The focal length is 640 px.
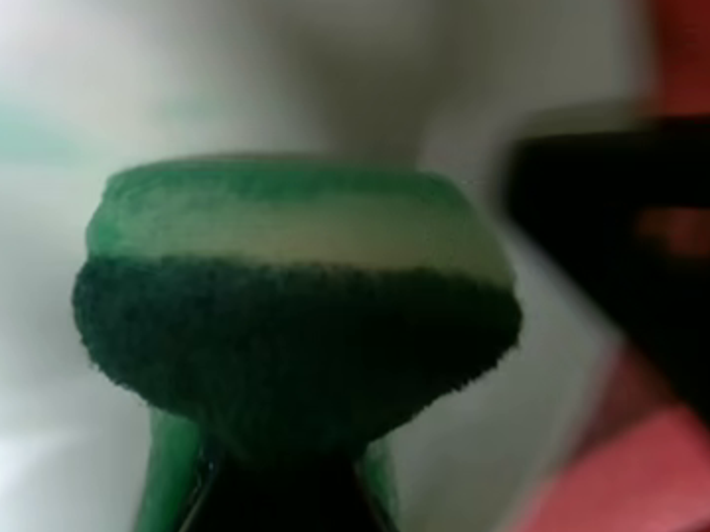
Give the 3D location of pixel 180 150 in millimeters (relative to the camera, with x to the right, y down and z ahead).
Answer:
(-24, -16, 87)

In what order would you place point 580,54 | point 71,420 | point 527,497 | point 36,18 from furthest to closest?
point 527,497 > point 580,54 > point 71,420 > point 36,18

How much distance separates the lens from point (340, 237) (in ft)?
0.268

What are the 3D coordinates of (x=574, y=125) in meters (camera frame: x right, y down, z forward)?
(0.041, -0.027, 0.124)

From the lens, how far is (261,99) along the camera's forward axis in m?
0.089

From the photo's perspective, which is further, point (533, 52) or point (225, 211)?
point (533, 52)

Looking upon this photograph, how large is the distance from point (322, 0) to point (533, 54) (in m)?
0.043

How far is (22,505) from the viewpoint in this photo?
9.8 centimetres

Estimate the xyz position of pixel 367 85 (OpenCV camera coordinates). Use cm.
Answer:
(0.2, -2.7, 9.7)

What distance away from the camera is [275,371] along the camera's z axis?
77 mm

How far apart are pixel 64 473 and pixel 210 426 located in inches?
1.56

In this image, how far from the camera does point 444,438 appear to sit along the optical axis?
0.142 m

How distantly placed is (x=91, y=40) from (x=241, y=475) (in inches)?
2.25

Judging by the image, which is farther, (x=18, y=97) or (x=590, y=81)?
(x=590, y=81)

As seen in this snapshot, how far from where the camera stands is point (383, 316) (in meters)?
0.081

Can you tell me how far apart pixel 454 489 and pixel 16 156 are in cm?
11.7

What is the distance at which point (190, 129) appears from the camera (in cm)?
8.6

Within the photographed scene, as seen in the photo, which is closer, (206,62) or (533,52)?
(206,62)

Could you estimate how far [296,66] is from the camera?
9.0 centimetres

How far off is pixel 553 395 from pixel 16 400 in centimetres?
11.2

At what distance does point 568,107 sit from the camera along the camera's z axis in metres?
0.122

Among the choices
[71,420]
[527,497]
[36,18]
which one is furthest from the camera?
[527,497]

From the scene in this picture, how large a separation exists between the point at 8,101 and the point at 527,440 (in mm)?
129
